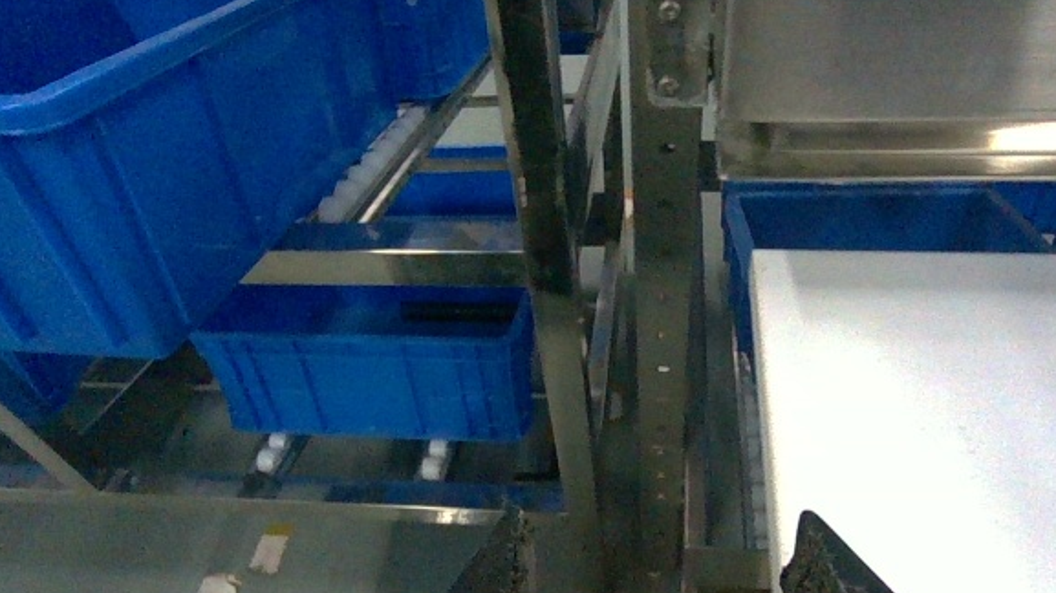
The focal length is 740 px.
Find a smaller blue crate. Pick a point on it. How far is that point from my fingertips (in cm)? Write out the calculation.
Where the fingertips would meet: pixel (658, 537), depth ≈ 10.1 cm
Smaller blue crate: pixel (310, 361), depth ≈ 92.1 cm
Ahead = object depth - fingertip depth = 92.1 - 10.1 = 82.0 cm
Right of the fingertips ≈ -36.4 cm
Down from the fingertips ≈ -3.6 cm
Distance = √(ahead² + right² + down²) = √(82.0² + (-36.4)² + (-3.6)²) = 89.8 cm
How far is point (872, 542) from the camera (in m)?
0.338
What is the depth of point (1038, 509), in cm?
34.6
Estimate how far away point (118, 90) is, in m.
0.395
